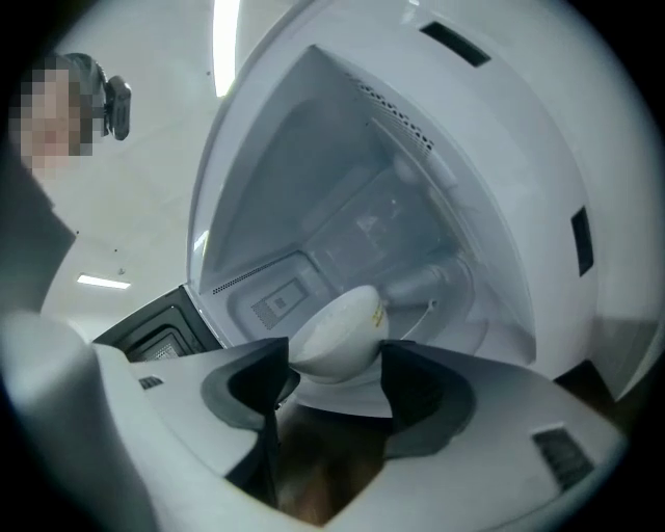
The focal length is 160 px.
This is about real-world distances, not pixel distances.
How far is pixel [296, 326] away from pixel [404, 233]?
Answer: around 0.278 m
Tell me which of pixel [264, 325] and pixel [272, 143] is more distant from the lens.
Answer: pixel [264, 325]
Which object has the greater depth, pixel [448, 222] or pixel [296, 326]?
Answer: pixel [296, 326]
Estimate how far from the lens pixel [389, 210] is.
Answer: around 0.276 m
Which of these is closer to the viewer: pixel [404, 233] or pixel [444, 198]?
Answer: pixel [444, 198]
